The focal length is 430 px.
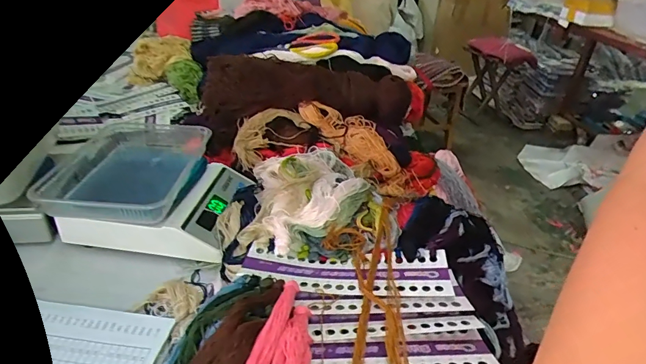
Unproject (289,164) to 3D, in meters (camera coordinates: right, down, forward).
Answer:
(-0.052, -0.027, 0.657)

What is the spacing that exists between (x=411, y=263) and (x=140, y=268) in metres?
0.363

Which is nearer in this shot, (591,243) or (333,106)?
(591,243)

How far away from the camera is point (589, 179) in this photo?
190.0cm

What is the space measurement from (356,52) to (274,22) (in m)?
0.242

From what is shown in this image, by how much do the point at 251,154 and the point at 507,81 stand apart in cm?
223.0

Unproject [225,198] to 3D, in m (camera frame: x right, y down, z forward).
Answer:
(-0.151, 0.025, 0.659)

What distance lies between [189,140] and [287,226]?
266 millimetres

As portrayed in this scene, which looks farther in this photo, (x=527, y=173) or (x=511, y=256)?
(x=527, y=173)

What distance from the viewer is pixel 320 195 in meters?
0.590

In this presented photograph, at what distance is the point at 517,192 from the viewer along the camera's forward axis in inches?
76.06

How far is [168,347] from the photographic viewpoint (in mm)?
469

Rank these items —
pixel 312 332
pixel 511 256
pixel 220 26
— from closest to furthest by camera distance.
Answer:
pixel 312 332 → pixel 220 26 → pixel 511 256

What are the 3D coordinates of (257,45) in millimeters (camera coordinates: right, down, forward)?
(-146, -307, 960)

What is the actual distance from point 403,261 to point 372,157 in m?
0.282

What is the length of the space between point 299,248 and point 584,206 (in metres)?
1.685

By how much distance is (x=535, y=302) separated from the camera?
1.380m

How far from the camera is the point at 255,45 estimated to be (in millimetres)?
964

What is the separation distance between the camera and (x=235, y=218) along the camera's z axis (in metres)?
0.571

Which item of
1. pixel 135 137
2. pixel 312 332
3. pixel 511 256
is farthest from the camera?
pixel 511 256

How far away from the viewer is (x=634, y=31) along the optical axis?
4.659ft

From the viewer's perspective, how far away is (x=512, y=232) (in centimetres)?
164.7

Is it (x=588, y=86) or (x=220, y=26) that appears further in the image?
(x=588, y=86)
